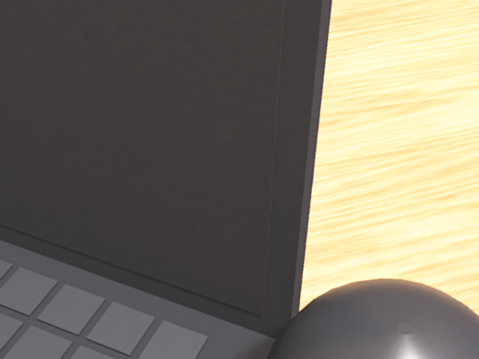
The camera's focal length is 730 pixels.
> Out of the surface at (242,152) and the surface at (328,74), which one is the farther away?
the surface at (328,74)
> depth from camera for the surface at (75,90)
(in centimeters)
20.9 cm
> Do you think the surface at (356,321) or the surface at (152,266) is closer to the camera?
the surface at (356,321)
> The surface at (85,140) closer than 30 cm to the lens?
yes
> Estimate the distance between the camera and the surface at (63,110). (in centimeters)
21.5 cm
